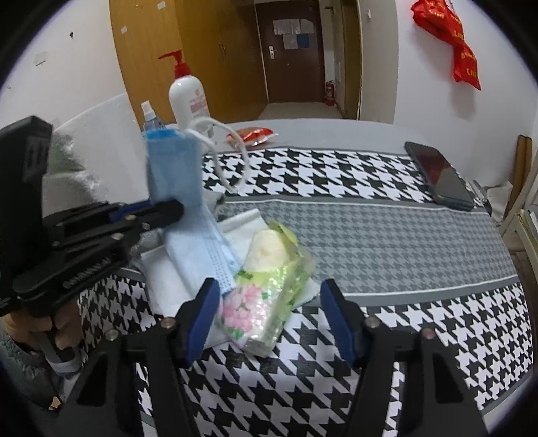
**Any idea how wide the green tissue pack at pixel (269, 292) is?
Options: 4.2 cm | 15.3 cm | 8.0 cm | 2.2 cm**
4.2 cm

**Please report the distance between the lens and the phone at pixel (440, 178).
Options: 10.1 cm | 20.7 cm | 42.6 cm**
20.7 cm

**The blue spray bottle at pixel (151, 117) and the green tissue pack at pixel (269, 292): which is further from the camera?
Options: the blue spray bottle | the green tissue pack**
the blue spray bottle

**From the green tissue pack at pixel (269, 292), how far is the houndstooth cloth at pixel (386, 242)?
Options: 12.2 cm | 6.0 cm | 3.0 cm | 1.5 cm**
12.2 cm

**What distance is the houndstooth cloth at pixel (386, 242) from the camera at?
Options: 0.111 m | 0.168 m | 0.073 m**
0.168 m

